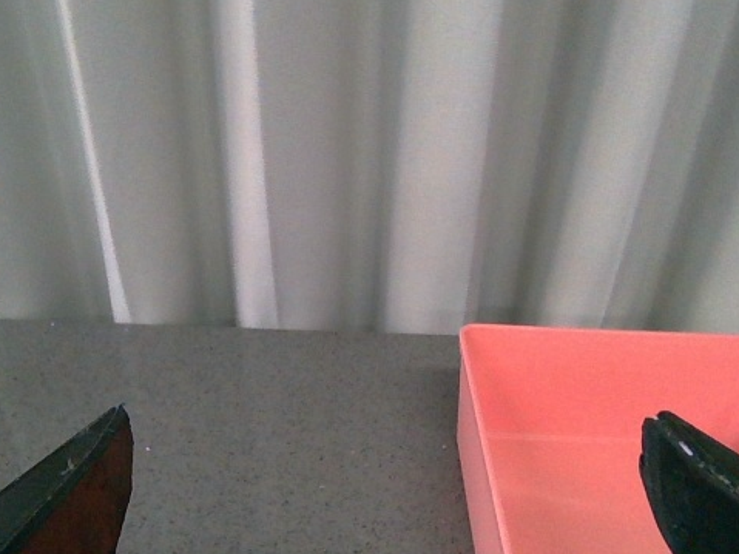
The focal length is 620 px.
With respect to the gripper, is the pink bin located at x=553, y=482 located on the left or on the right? right
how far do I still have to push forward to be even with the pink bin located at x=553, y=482 about 25.9 centimeters
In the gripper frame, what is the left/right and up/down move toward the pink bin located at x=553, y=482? right: 16.6 centimeters; down: 29.5 centimeters
